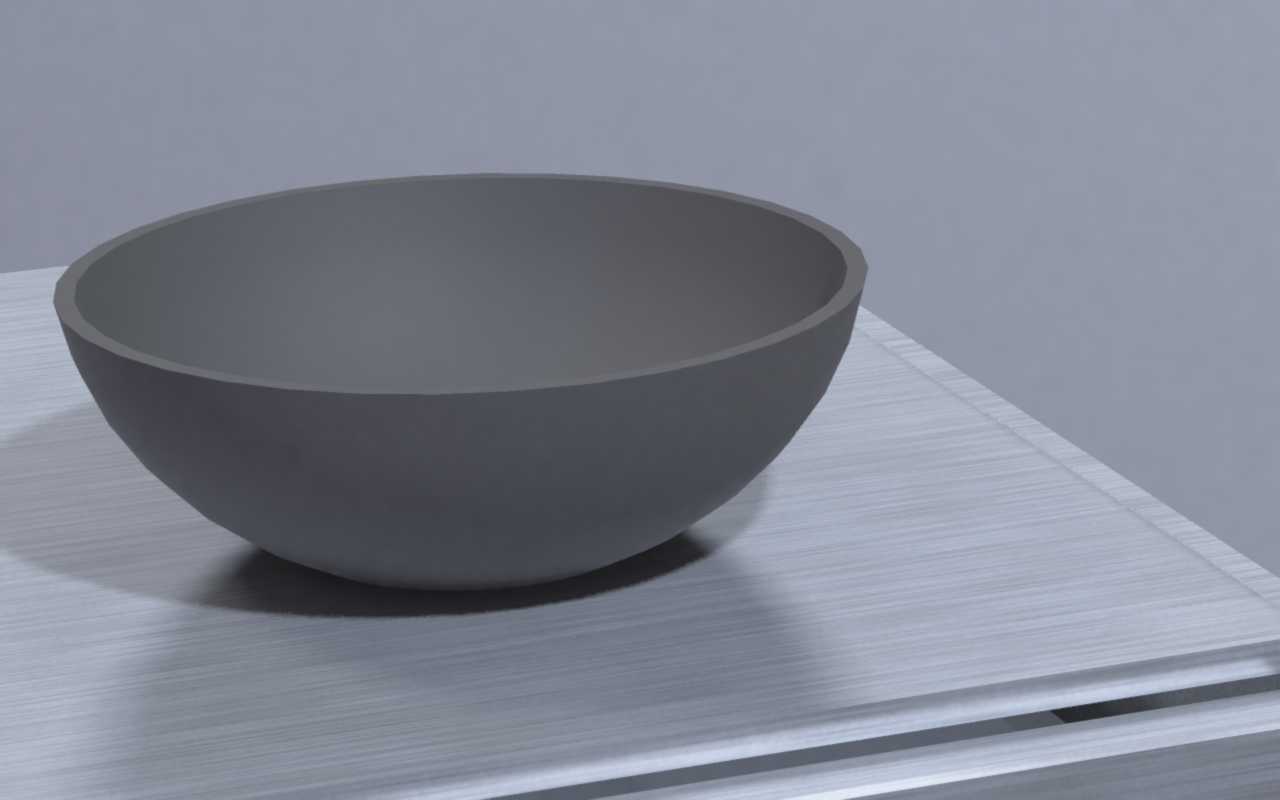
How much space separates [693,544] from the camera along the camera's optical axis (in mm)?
730

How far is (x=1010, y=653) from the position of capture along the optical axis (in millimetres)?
682

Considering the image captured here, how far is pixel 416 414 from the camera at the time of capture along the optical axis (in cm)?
67.1

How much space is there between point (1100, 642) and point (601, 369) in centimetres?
11.5

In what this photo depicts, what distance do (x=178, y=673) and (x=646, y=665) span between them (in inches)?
2.53

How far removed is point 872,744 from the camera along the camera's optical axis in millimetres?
818

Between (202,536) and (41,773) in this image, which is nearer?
(41,773)

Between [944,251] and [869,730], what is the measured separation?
2.617 m

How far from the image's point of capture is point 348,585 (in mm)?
716

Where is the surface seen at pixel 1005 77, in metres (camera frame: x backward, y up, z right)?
(-3.220, 0.208, 0.236)

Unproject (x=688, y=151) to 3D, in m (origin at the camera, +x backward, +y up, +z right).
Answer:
(-3.334, 0.166, 0.032)

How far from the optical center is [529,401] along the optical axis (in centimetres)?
67.1

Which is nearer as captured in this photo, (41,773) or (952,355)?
(41,773)

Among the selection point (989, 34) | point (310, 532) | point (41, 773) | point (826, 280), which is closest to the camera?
point (41, 773)

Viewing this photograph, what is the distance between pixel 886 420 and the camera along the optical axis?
0.785 meters

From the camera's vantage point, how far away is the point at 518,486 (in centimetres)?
68.0

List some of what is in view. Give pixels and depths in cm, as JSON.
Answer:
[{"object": "bowl", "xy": [463, 322], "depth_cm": 77.7}]

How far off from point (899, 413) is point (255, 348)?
104 mm
